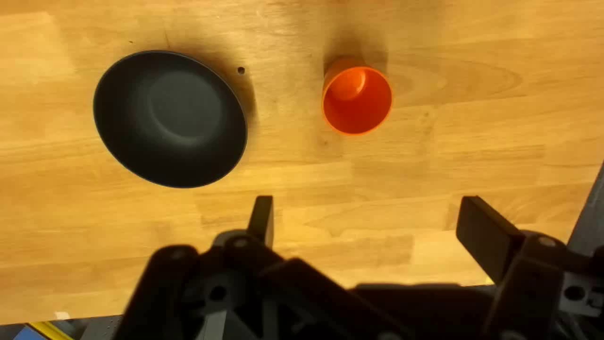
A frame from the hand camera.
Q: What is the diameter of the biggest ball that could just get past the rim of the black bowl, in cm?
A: 15.3 cm
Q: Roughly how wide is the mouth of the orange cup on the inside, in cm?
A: 7.1 cm
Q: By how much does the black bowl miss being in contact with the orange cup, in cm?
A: 9.4 cm
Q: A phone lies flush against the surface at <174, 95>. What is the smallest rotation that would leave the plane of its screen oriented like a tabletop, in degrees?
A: 1°
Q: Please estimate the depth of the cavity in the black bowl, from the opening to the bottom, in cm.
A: 5.9 cm
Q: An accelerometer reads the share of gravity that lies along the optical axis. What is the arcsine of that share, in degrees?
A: 58°
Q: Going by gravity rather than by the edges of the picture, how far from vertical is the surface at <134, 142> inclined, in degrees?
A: 23°
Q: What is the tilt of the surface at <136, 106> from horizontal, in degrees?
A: 50°
